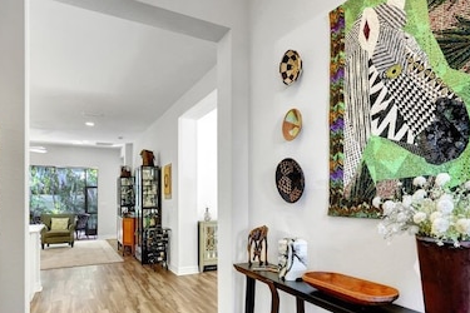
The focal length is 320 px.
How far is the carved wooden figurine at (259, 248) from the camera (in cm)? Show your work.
Opposite edges: (261, 225), (261, 266)
True size: about 28.6 cm
Apparent size = 266 - 225 = 41 px
Depth = focal length * true size / apparent size = 320 * 28.6 / 41 = 223.2 cm
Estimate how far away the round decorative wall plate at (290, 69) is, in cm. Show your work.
Opposite edges: (295, 50), (285, 85)
True size: about 22.9 cm
Apparent size = sqrt((295 - 285)^2 + (85 - 50)^2) = 36 px
Depth = focal length * true size / apparent size = 320 * 22.9 / 36 = 203.6 cm
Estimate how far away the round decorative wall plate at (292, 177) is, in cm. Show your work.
Opposite edges: (283, 158), (296, 202)
True size: about 28.7 cm
Apparent size = sqrt((296 - 283)^2 + (202 - 158)^2) = 46 px
Depth = focal length * true size / apparent size = 320 * 28.7 / 46 = 199.7 cm
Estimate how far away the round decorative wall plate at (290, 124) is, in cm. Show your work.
Opposite edges: (293, 108), (290, 141)
True size: about 21.2 cm
Apparent size = sqrt((293 - 290)^2 + (141 - 108)^2) = 33 px
Depth = focal length * true size / apparent size = 320 * 21.2 / 33 = 205.6 cm
